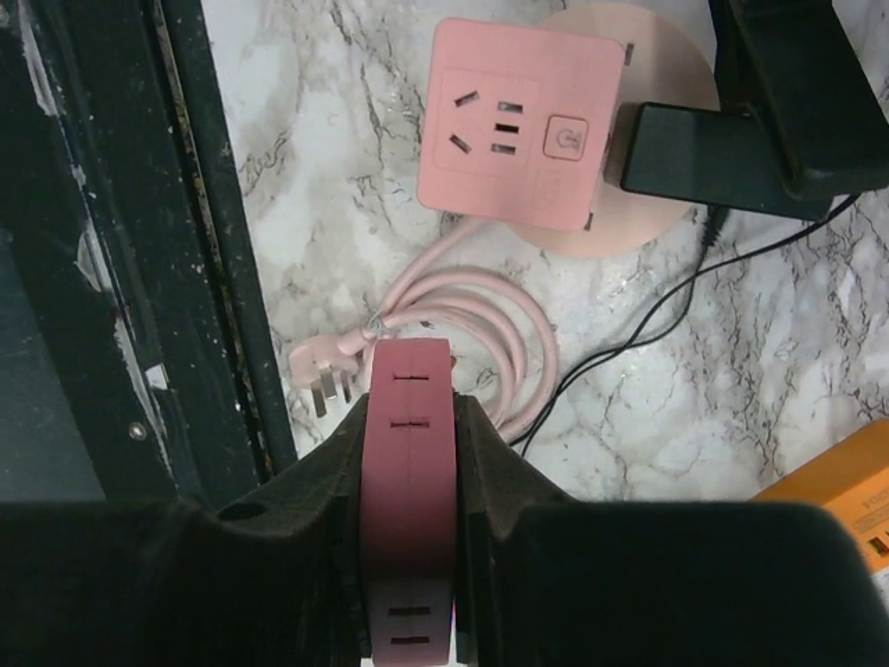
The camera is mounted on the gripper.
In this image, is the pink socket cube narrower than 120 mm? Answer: Yes
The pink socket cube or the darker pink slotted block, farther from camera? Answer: pink socket cube
